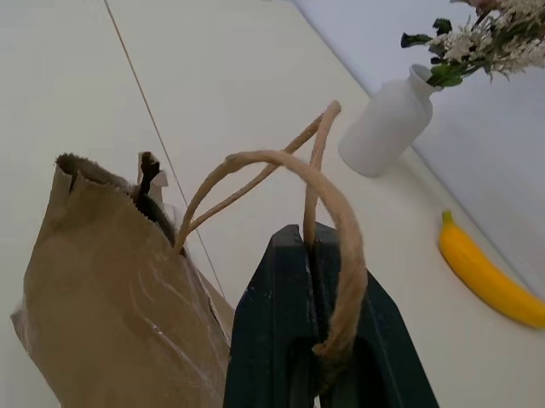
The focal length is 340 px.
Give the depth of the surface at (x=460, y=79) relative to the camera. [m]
0.344 m
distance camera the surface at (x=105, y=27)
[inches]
17.9 in
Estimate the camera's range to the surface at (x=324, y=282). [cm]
6.7 cm
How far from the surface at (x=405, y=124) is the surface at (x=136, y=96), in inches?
12.7 in
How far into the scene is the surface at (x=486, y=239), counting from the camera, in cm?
50.5 cm
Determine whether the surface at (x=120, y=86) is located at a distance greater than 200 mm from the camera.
yes
